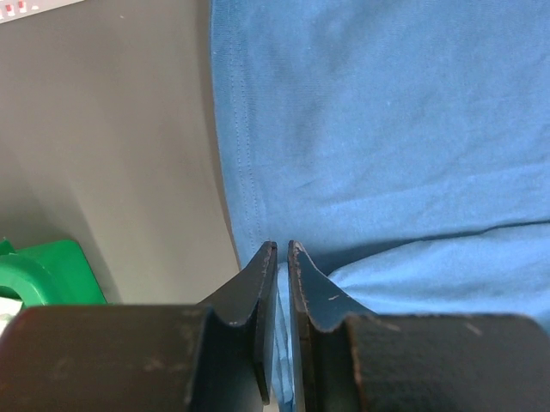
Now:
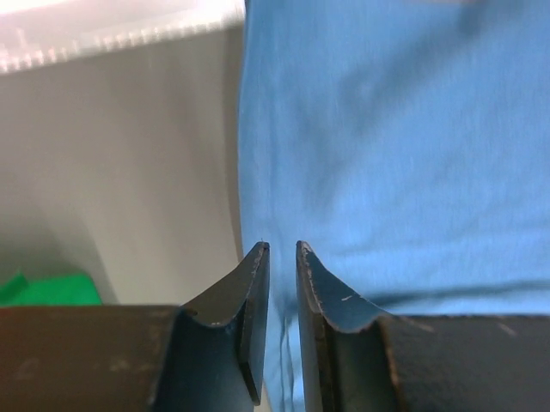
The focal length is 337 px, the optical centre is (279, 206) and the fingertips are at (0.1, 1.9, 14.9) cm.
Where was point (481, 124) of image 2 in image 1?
[454, 59]
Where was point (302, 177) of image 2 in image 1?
[280, 122]
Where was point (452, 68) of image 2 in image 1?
out of view
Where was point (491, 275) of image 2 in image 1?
[476, 216]
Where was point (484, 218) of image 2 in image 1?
[464, 157]
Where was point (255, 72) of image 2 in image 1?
[226, 17]
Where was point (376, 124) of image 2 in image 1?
[349, 59]
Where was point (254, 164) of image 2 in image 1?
[231, 111]
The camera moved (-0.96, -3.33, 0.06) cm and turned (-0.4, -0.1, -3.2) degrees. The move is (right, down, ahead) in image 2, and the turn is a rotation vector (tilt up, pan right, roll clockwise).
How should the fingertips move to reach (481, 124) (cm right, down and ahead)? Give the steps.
Match in image 1: (454, 59)
Lens distortion: small
With the camera's turn undone = (454, 59) rotated by (0.4, 0.1, 3.2) degrees = (463, 66)
Disparity in y = 66 - 124 = -58 px
Pixels from centre = 66 - 206 = -140 px
Depth = (focal length * move down - pixels from centre * move ahead) / disparity = (337 * (-3.33) - (-140) * 0.06) / (-58) = (-1122.21 - (-8.4)) / (-58) = -1113.81 / (-58) = 19.2 cm
Right of the camera ~ 11.7 cm
Down from the camera ~ -4.7 cm
From the fingertips = (right, down, depth) - fingertips = (11.7, -4.7, 19.2) - (0.1, 1.9, 14.9) = (11.6, -6.6, 4.3) cm
Between the fingers? no
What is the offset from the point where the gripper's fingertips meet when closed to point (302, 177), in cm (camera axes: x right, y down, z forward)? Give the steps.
Match in image 1: (280, 122)
Lens distortion: small
With the camera's turn undone = (280, 122) rotated by (0.4, 0.1, 3.2) degrees = (285, 120)
Disparity in y = 120 - 177 = -57 px
Pixels from centre = 120 - 206 = -86 px
Depth = (focal length * move down - pixels from centre * move ahead) / disparity = (337 * (-3.33) - (-86) * 0.06) / (-57) = (-1122.21 - (-5.16)) / (-57) = -1117.05 / (-57) = 19.6 cm
Right of the camera = (x - centre x) * depth / focal length = (302 - 279) * 19.6 / 337 = 1.3 cm
Down from the camera = (y - centre y) * depth / focal length = (177 - 206) * 19.6 / 337 = -1.7 cm
From the fingertips = (right, down, depth) - fingertips = (1.3, -1.7, 19.6) - (0.1, 1.9, 14.9) = (1.2, -3.6, 4.7) cm
Between the fingers? no
